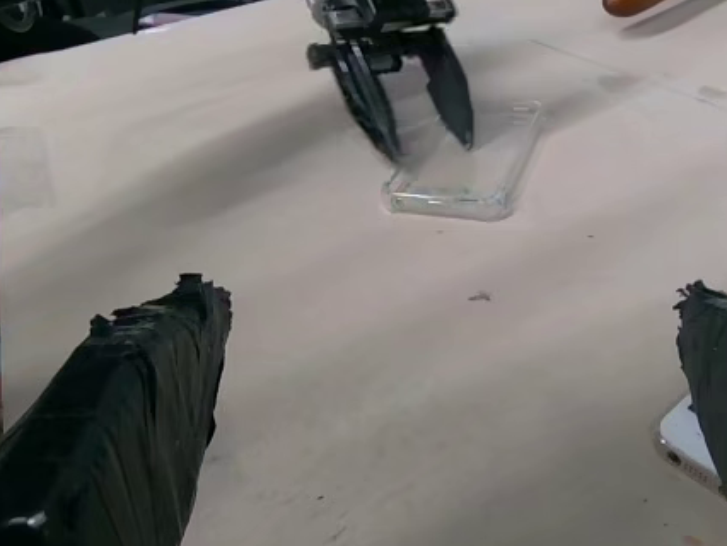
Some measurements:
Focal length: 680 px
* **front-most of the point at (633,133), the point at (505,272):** the point at (505,272)
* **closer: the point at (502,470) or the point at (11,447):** the point at (11,447)
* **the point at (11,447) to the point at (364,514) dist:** 145 mm
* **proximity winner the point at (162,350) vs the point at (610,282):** the point at (162,350)
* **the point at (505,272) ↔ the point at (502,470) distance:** 97 mm
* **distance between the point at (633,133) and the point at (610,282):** 126 mm
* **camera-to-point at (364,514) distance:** 193 mm
